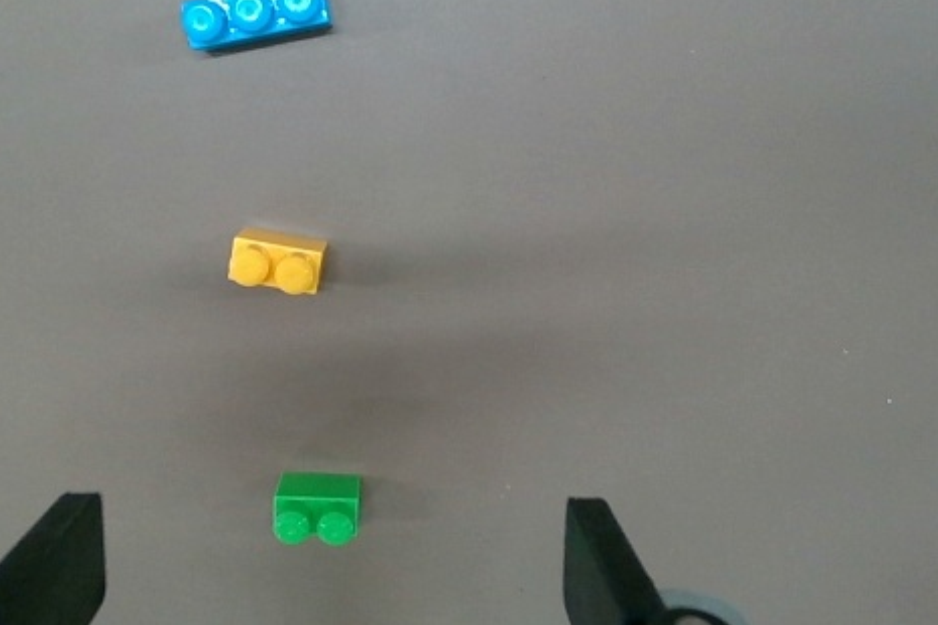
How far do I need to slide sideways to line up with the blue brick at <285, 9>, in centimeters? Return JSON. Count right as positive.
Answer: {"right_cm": -5.7}
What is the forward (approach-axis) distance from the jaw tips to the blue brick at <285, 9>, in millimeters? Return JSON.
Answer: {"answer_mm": 358}
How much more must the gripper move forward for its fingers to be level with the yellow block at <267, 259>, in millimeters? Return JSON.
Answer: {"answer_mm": 377}
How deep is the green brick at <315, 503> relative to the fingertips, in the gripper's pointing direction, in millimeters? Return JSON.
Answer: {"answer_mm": 401}
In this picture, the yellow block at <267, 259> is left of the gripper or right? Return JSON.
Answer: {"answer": "left"}
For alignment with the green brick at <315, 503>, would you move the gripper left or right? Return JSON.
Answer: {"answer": "left"}
